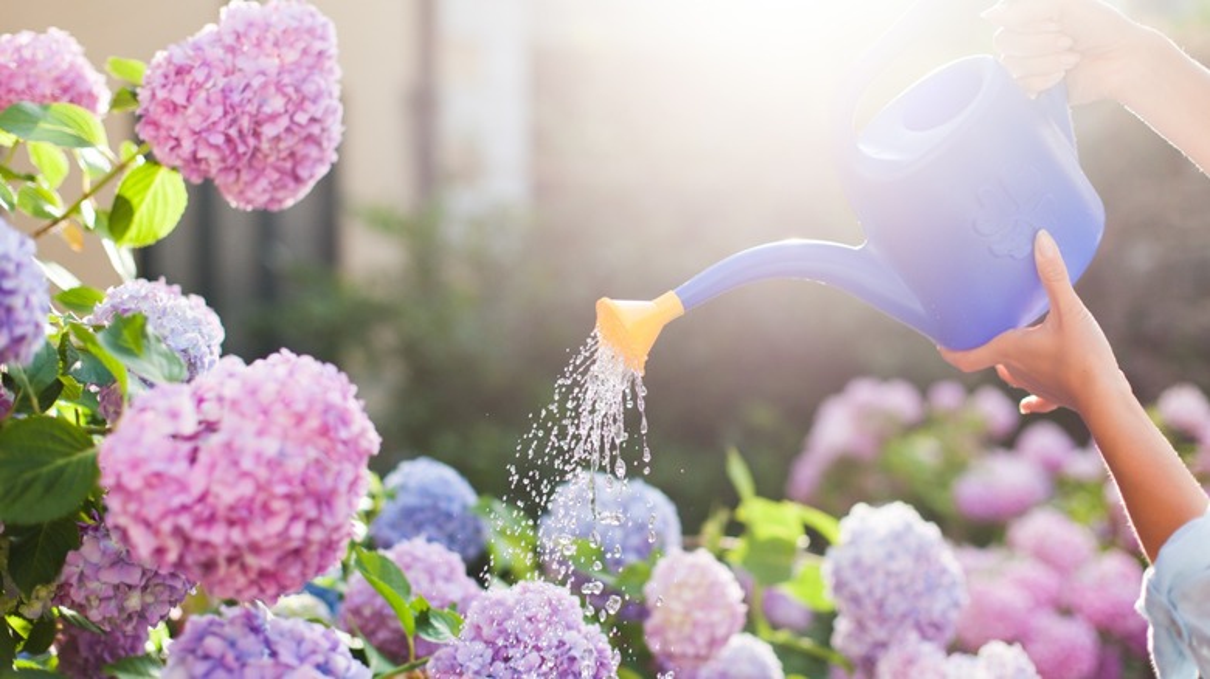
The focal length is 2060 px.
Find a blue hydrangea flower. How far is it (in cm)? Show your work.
Position in the image: (891, 582)
Opposite edges: (871, 667), (894, 503)
Size in the image = √((894 − 871)² + (667 − 503)²) = 166 px
True size ≈ 14.8 cm
Depth = focal length × true size ÷ size in the image = 2060 × 14.8 ÷ 166 = 183.7 cm
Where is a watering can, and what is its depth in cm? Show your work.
Position in the image: (926, 214)
Opposite edges: (601, 340), (1075, 149)
Size in the image = √((1075 − 601)² + (340 − 149)²) = 511 px
True size ≈ 38.4 cm
Depth = focal length × true size ÷ size in the image = 2060 × 38.4 ÷ 511 = 154.8 cm
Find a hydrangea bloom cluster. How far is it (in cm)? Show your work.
Position in the image: (242, 475)
Opposite edges: (109, 518), (373, 431)
Size in the image = √((373 − 109)² + (518 − 431)²) = 278 px
True size ≈ 15.5 cm
Depth = focal length × true size ÷ size in the image = 2060 × 15.5 ÷ 278 = 114.9 cm
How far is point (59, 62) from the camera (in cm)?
149.7
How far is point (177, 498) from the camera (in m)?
1.135
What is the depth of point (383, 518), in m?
1.782
